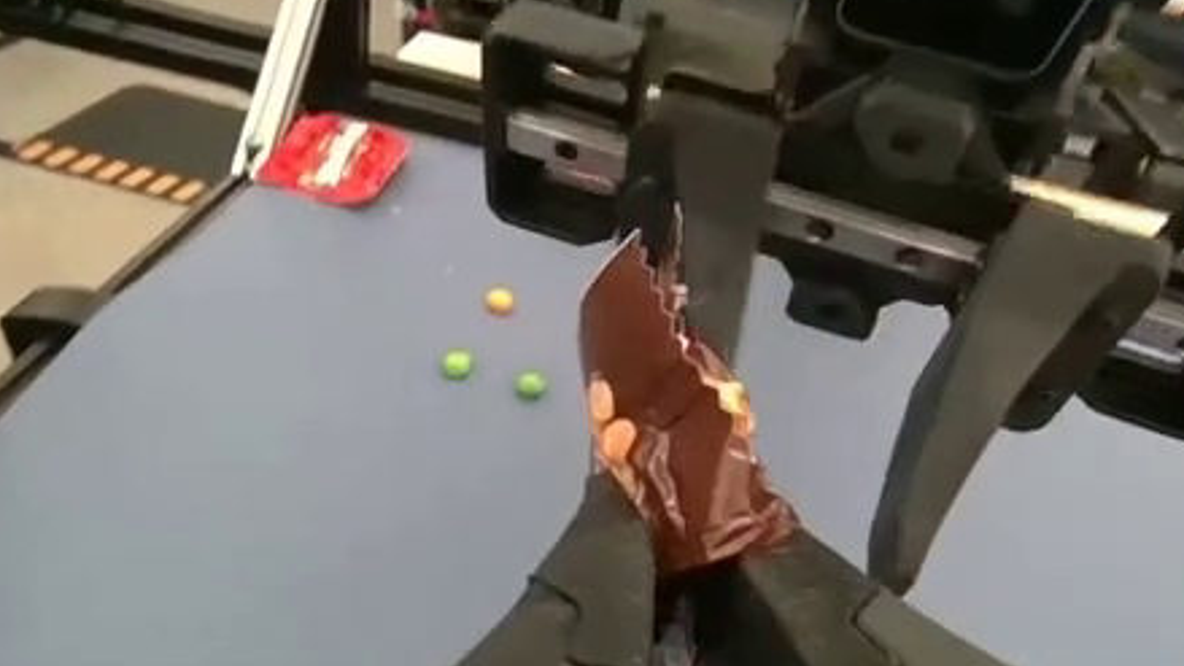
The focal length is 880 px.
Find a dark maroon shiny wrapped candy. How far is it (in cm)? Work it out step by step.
Pixel: (672, 446)
Endpoints: (590, 437), (735, 378)
Size in the image = √((735 - 590)² + (437 - 378)²) = 157 px
Actual size ≈ 1.8 cm
Depth = focal length · actual size / size in the image = 880 · 1.8 / 157 = 10.1 cm
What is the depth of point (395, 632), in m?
0.31
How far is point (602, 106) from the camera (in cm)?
19.0
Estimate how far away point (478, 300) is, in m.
0.47
